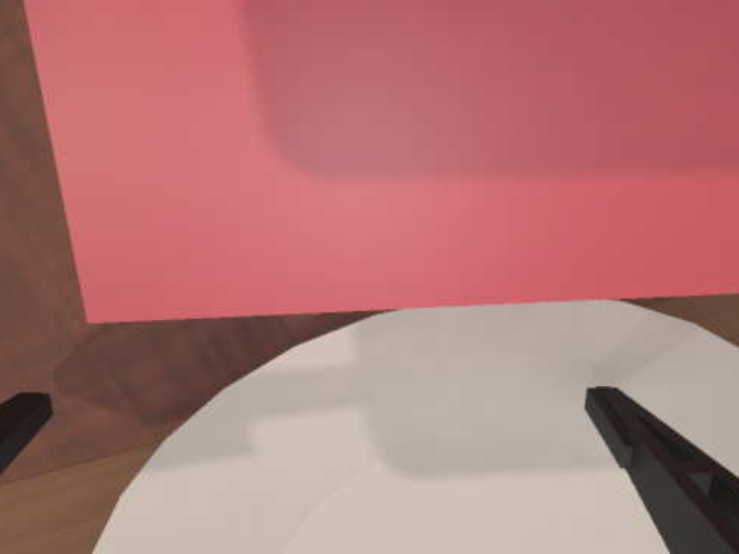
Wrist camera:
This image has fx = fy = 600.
The segment joining point (679, 420) and the block located at (458, 151) has a length of 106 mm.
Point (493, 425) appears at a camera distance of 135 mm.
The estimated depth of point (156, 11) from the camera is 50 mm.
